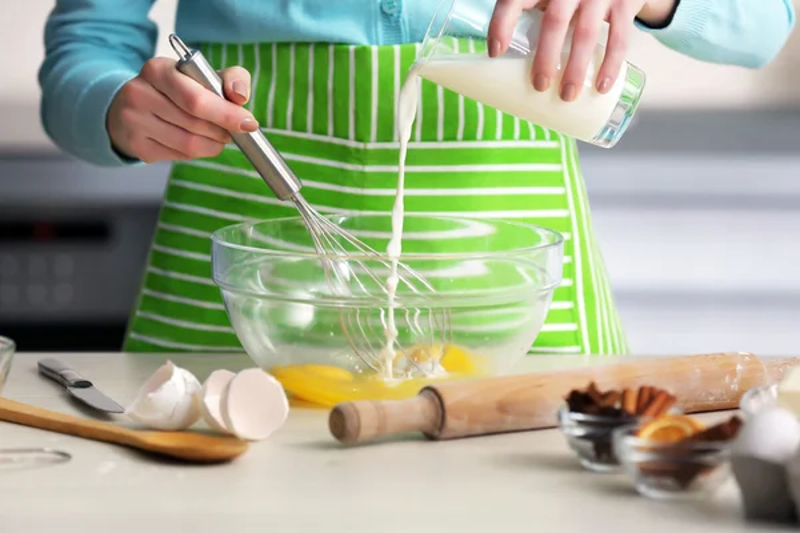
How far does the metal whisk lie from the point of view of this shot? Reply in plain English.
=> Depth: 4.3 ft.
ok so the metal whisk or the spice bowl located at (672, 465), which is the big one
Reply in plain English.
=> Going with the metal whisk.
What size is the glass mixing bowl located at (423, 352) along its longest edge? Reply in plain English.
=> Approximately 0.7 ft.
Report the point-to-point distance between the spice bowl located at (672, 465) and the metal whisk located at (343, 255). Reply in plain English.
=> My estimate is 1.0 ft.
